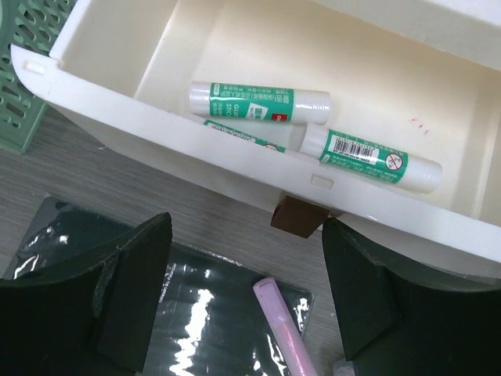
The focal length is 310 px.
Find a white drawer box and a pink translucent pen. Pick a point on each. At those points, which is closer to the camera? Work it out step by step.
White drawer box: pixel (126, 59), depth: about 17.3 cm
Pink translucent pen: pixel (287, 337), depth: about 30.1 cm
Compare the depths: 17.3 < 30.1
Closer to the camera: white drawer box
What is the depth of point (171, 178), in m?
0.344
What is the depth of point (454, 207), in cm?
18.9
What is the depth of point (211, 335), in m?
0.310
